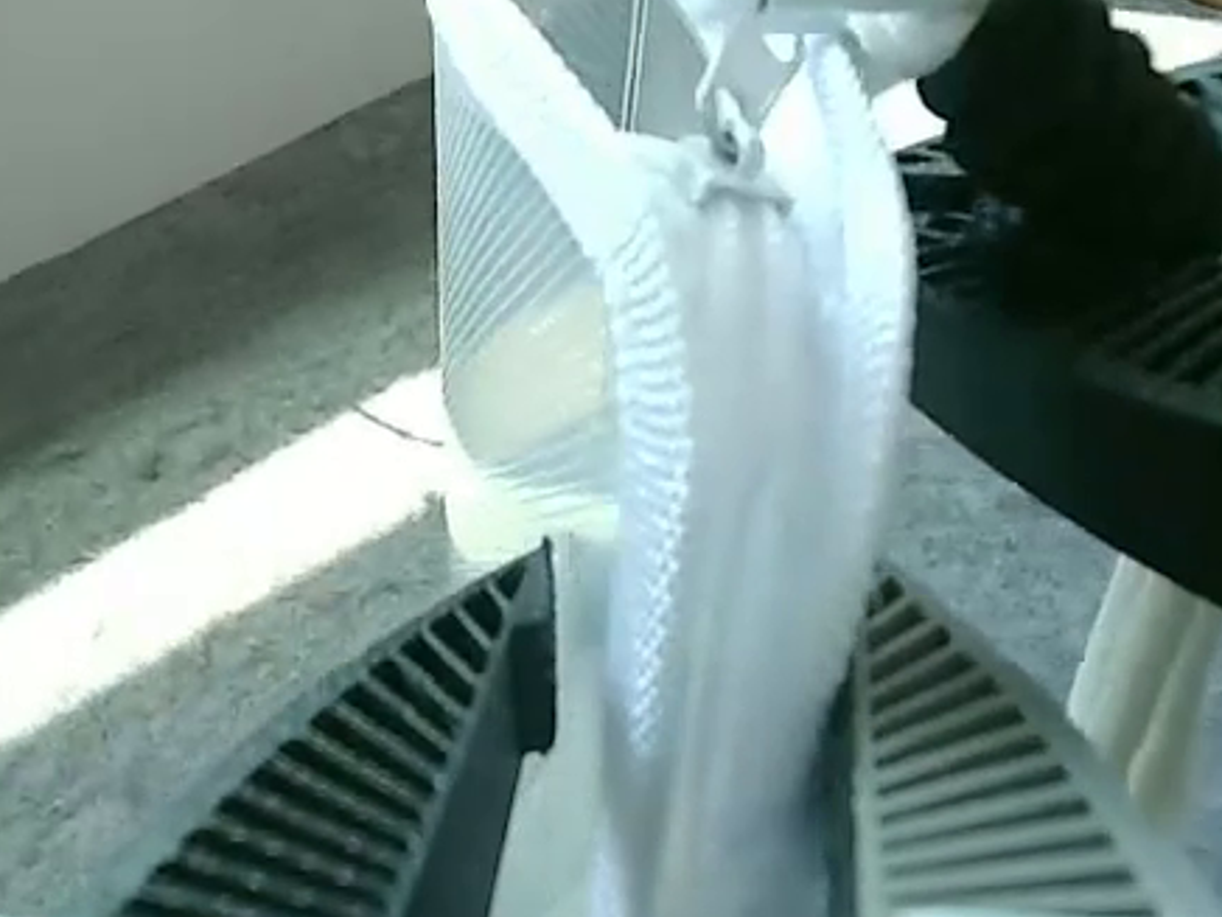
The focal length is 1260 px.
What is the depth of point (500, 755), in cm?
11.7
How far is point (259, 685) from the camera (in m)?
0.328
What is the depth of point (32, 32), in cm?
43.9
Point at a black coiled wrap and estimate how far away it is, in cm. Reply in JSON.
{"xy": [1069, 127], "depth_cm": 11.3}
